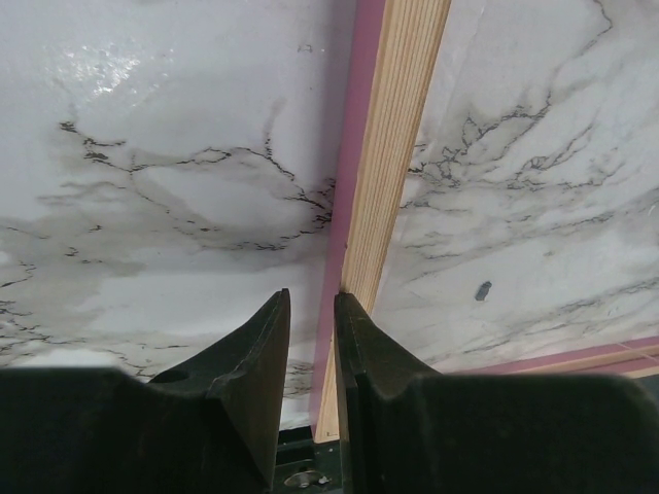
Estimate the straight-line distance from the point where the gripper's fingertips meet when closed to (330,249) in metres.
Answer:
0.022

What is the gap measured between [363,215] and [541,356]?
226 millimetres

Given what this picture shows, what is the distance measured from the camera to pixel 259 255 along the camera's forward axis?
154 millimetres

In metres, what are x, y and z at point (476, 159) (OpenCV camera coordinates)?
(0.052, -0.033, 0.145)

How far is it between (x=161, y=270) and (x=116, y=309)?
0.028 m

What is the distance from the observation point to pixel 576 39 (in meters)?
0.121

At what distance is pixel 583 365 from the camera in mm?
288

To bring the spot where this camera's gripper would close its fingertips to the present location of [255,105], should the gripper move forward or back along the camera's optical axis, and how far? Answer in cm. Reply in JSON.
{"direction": "back", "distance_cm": 3.6}

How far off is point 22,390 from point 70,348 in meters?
0.161

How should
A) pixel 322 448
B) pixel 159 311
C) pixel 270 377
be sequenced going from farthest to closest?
pixel 322 448, pixel 159 311, pixel 270 377

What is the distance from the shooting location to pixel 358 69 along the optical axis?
0.105 m

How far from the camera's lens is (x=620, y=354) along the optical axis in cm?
29.6

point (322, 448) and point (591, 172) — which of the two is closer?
point (591, 172)

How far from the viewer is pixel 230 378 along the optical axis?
0.072m

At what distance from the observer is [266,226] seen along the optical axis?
14.5cm

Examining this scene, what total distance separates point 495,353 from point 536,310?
4.5 centimetres

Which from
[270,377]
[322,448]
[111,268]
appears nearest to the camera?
[270,377]

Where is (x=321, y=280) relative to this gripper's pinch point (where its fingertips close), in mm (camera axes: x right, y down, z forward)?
(2, -7, 23)

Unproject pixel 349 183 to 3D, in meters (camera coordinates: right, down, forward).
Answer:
(0.005, -0.021, 0.124)

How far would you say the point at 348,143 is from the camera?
121 mm

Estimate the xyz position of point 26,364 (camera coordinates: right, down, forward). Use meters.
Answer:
(-0.128, 0.047, 0.167)

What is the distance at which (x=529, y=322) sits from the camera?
24.2 centimetres

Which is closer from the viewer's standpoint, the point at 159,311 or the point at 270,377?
the point at 270,377

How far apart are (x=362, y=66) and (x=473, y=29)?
36mm

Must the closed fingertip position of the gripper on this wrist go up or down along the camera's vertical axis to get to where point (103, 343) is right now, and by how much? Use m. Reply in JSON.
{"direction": "down", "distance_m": 0.020}

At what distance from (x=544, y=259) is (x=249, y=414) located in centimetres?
18.3

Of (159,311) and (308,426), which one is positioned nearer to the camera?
(159,311)
